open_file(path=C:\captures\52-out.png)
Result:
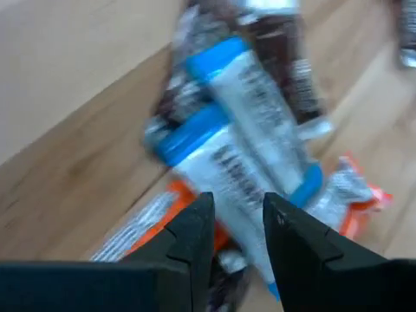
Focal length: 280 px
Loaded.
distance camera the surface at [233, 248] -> 12.2 centimetres
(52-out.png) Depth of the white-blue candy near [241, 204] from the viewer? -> 11.9 centimetres
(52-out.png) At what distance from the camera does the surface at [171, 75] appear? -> 12.7 centimetres
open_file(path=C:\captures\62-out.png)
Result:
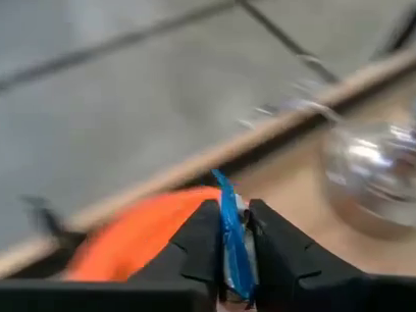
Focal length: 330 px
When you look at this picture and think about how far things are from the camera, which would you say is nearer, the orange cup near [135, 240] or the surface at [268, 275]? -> the surface at [268, 275]
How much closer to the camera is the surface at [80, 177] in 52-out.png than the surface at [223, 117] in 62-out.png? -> 145.2 centimetres
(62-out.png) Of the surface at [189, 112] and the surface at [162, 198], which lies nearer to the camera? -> the surface at [162, 198]
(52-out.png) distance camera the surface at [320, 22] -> 17.4 centimetres
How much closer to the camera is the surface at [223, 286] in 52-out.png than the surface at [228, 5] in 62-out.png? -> 195.2 centimetres
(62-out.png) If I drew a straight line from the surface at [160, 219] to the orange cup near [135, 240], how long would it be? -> 2.3 centimetres
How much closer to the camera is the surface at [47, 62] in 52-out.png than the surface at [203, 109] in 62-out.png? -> 147.4 centimetres
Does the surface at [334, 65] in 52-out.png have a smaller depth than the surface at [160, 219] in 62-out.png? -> yep
